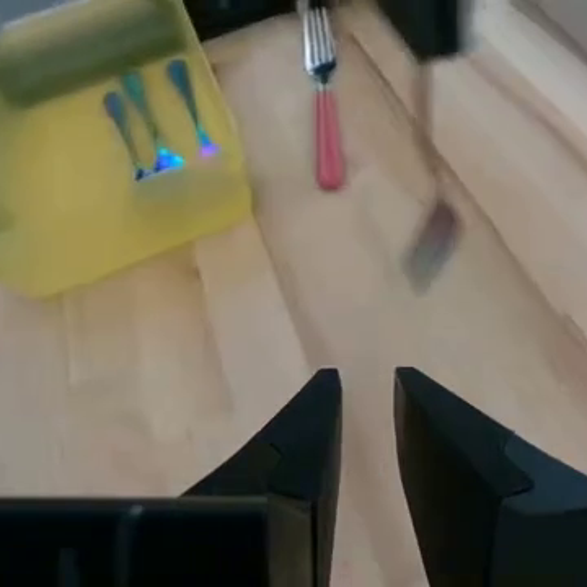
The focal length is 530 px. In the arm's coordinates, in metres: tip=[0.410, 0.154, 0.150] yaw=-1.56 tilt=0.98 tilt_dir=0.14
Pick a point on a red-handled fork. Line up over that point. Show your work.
Red-handled fork: at (320, 54)
Going straight down, the gripper lands at: (412, 538)
Gap right in the picture: about -0.043 m
Gap up in the picture: about 0.386 m
Picture right, in the arm's axes = (cos(yaw), sin(yaw)) = (cos(-1.56), sin(-1.56)) = (0.011, -1.000)
Picture up, in the arm's axes = (-sin(yaw), cos(yaw)) = (1.000, 0.011)
Move = gap right * picture right + gap up * picture up = -0.043 * (0.011, -1.000) + 0.386 * (1.000, 0.011) = (0.386, 0.047) m
New position = tip + move = (0.410, 0.154) + (0.386, 0.047) = (0.796, 0.201) m
Length of the move = sqrt(0.386^2 + 0.047^2) = 0.389 m
Already lined up (within 0.02 m)? 0.389 >= 0.02, so no
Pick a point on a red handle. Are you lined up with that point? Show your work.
Red handle: at (328, 129)
Going straight down, the gripper lands at: (412, 538)
Gap right in the picture: about -0.036 m
Gap up in the picture: about 0.283 m
Picture right, in the arm's axes = (cos(yaw), sin(yaw)) = (cos(-1.56), sin(-1.56)) = (0.011, -1.000)
Picture up, in the arm's axes = (-sin(yaw), cos(yaw)) = (1.000, 0.011)
Move = gap right * picture right + gap up * picture up = -0.036 * (0.011, -1.000) + 0.283 * (1.000, 0.011) = (0.283, 0.039) m
New position = tip + move = (0.410, 0.154) + (0.283, 0.039) = (0.693, 0.193) m
Length of the move = sqrt(0.283^2 + 0.039^2) = 0.286 m
Lined up (within 0.02 m)? 0.286 >= 0.02, so no
